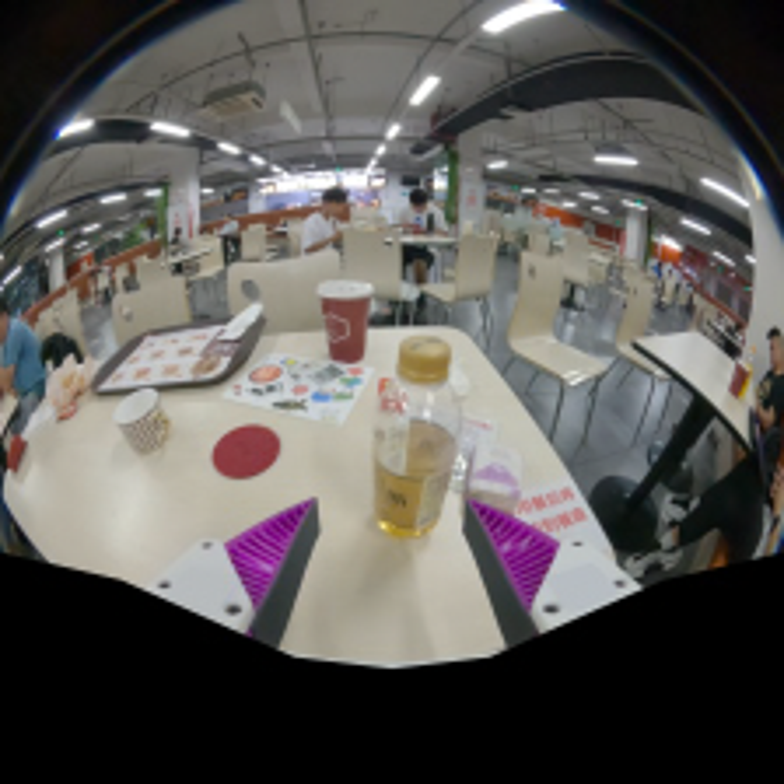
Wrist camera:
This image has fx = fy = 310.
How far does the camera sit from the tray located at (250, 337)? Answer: 537 millimeters
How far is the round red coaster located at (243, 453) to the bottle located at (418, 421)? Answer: 256 millimeters
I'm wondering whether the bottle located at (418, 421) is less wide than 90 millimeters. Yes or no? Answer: yes
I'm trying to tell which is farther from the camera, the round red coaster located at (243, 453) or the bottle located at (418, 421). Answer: the round red coaster
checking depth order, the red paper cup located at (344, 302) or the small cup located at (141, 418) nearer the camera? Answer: the small cup
